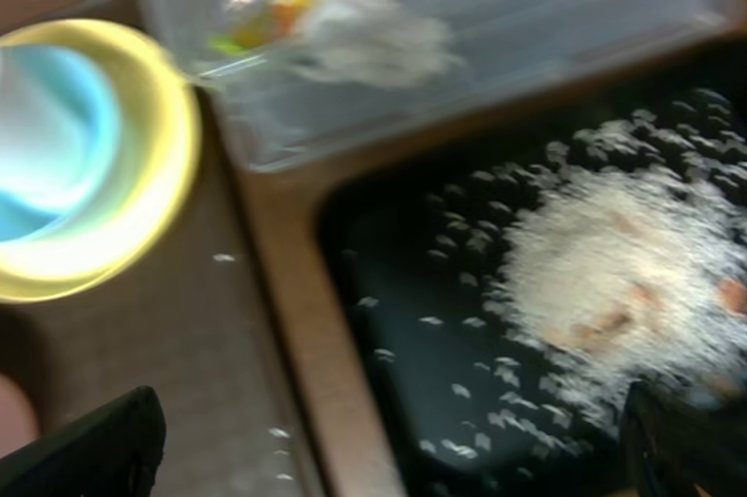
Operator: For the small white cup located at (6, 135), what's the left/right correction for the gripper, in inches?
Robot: From here, 7.4 inches left.
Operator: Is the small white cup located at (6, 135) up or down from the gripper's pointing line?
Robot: Move up.
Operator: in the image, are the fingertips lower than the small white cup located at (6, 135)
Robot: Yes.
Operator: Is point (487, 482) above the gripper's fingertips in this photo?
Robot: No.
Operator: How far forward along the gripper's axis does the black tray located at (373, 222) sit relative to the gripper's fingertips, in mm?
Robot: About 190 millimetres, forward only.
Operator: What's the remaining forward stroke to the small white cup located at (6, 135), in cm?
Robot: About 15.8 centimetres along the axis.
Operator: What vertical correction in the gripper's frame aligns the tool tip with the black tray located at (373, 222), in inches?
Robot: Shift 1.0 inches down.
